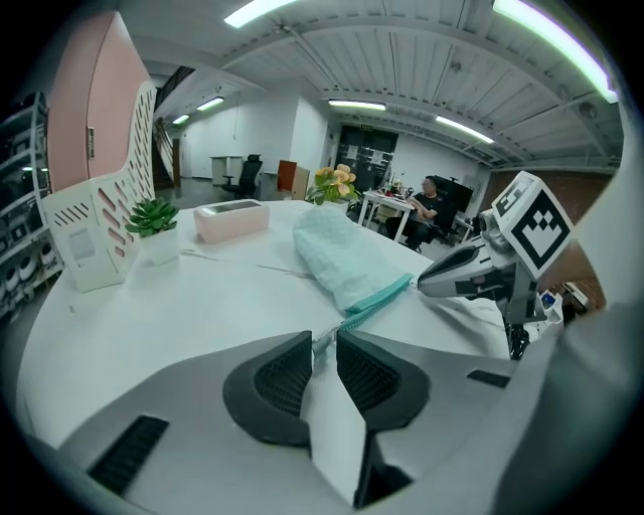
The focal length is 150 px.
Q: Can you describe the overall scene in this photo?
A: A gripper is held over a white table with a light teal pouch, a small green plant, a pink box-like object and some flowers on it. Another gripper with a black and white marker reaches in from the right. Behind the table is a large room with long ceiling lights, and a person in dark clothes sits near a desk.
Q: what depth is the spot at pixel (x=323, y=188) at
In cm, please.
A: 31.1 centimeters
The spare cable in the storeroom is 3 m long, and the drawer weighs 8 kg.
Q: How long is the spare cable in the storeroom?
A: 3 m long
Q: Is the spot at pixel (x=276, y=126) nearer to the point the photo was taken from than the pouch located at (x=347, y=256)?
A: no
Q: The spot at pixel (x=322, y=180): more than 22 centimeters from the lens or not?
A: yes
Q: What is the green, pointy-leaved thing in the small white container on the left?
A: It is a small succulent plant in a pot.
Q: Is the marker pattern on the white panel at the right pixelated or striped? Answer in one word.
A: Pixelated
